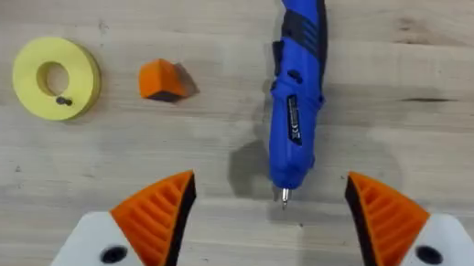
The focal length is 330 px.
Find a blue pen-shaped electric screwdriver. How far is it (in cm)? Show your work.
Position in the image: (299, 50)
Edge pixels: (273, 102), (322, 104)
Apparent size = sqrt((322 - 273)^2 + (104 - 102)^2) = 49 px
True size ≈ 5.1 cm
Distance = focal length * true size / apparent size = 330 * 5.1 / 49 = 34.3 cm
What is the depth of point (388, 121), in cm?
37.0
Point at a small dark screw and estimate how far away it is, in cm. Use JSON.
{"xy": [63, 101], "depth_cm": 35.5}
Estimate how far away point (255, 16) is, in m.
0.36
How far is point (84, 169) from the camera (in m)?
0.39
